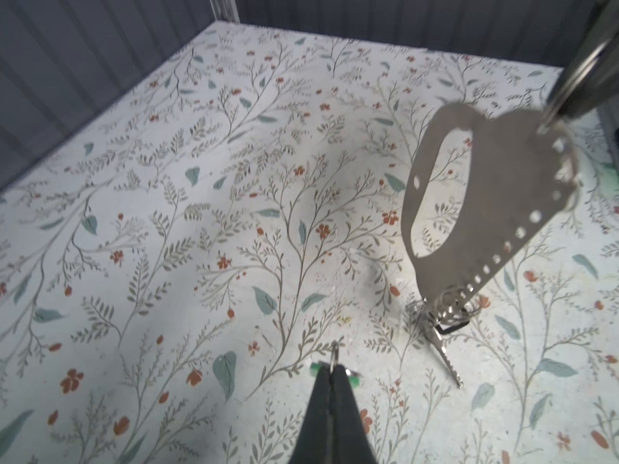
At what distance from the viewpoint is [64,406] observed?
0.220 meters

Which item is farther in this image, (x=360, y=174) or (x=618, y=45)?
(x=360, y=174)

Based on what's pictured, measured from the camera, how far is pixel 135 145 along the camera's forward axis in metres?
0.382

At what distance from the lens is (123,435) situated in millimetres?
205

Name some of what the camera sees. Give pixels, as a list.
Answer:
- keyring (452, 304)

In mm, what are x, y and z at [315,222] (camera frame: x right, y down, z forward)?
(8, -9, 288)

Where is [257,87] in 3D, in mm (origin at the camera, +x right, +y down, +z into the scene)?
(-83, -223, 438)

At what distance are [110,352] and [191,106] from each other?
1.090ft

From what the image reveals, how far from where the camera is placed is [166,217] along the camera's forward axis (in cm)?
31.0

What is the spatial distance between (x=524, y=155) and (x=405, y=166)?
0.235m

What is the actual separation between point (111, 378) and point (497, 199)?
30.0cm

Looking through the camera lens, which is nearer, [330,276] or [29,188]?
[330,276]

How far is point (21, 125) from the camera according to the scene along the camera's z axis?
38.5 cm

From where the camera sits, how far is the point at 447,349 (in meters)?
0.210

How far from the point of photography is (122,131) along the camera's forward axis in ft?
1.314

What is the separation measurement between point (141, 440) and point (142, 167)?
0.285 m

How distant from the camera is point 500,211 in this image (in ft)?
0.372

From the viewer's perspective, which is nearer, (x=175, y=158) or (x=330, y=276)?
(x=330, y=276)
